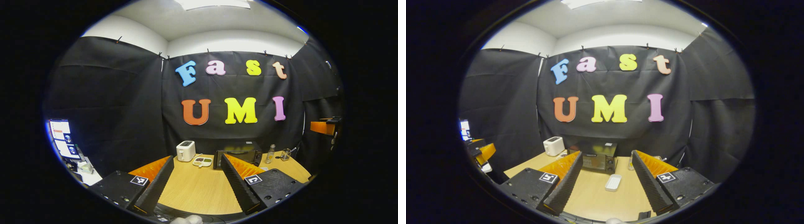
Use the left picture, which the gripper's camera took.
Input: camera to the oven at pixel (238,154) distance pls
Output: 54.5 cm.
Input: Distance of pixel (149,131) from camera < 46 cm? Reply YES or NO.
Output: NO.
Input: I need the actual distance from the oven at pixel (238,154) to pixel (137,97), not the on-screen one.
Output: 95.5 cm.
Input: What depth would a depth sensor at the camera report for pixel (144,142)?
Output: 80.7 cm.
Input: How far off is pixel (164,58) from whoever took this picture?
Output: 111.6 cm.
